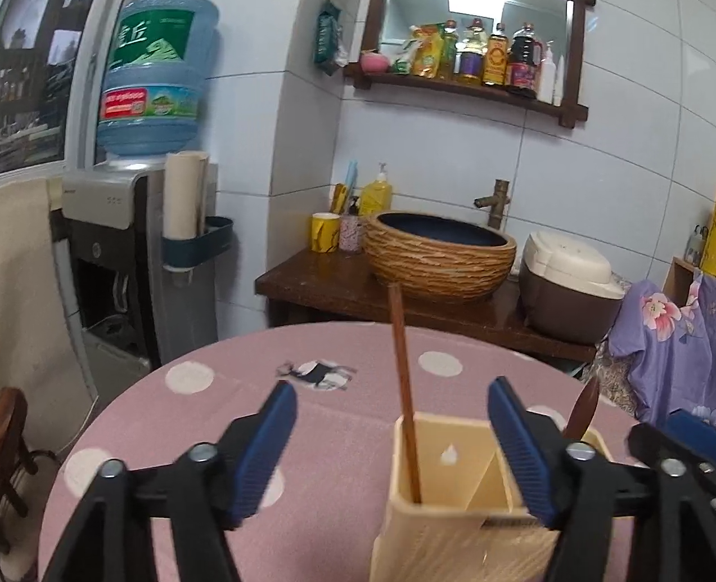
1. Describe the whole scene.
A round table with a pink, white-spotted cloth stands in a tiled room, with a cream holder on it and dark gripper fingers in the foreground. Behind it, a round basin with a tap sits on a dark counter, below a mirror and a shelf of bottles. A water dispenser with a large blue bottle stands on the left, and purple floral fabric hangs on the right.
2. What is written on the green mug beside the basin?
The mug beside the basin is yellow, not green, and any writing on it is too small to read.
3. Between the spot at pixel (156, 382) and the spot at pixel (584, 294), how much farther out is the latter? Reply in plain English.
15.6 centimeters more distance.
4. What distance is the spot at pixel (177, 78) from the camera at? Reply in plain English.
Looks like 55.9 centimeters.
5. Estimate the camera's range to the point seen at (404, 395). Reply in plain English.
Around 18.8 centimeters.
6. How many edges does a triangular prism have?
Nine
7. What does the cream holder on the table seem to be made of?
Plastic
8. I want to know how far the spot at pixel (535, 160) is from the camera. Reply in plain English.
Its depth is about 92.4 centimeters.
